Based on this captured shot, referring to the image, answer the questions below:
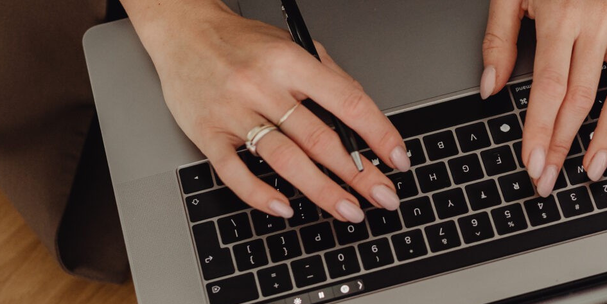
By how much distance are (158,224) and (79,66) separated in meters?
0.18

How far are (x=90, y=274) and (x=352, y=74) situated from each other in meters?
0.26

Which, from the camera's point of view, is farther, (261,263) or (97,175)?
(97,175)

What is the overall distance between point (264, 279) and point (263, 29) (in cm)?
18

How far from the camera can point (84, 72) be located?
2.38ft

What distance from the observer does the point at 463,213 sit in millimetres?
585

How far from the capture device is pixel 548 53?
0.60 m

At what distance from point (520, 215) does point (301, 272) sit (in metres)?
0.15

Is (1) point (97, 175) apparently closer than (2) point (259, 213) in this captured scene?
No

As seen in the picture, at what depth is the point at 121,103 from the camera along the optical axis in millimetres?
666

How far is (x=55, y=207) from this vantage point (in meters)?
0.72

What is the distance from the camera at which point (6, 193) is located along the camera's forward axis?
732 mm

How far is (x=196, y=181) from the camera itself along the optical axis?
63 centimetres

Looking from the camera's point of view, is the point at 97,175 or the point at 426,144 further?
the point at 97,175

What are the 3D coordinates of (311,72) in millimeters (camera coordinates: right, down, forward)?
(5, -53, 597)

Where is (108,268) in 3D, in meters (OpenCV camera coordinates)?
(-0.15, 0.09, 0.72)

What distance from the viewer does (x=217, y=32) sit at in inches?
25.6

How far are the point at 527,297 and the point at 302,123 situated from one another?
186 millimetres

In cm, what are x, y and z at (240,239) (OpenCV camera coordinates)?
(-4, 6, 60)

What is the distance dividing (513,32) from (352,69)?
0.12 metres

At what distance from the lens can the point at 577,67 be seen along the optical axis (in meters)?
0.60
